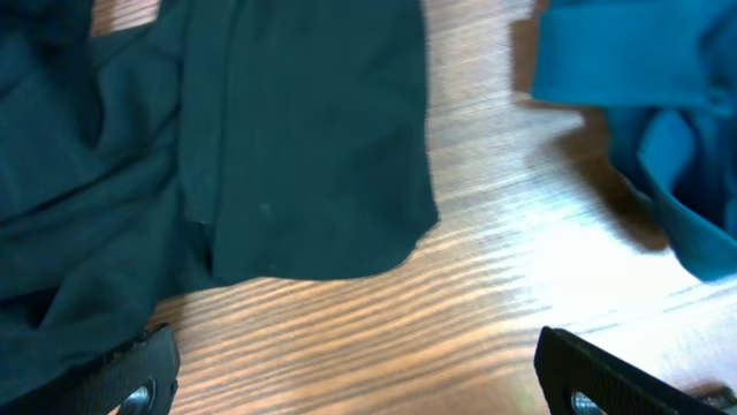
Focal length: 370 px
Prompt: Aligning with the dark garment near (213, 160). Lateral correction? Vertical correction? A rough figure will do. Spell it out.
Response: eighty millimetres to the left, then twelve millimetres up

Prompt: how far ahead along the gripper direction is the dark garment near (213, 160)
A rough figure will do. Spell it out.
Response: one hundred sixteen millimetres

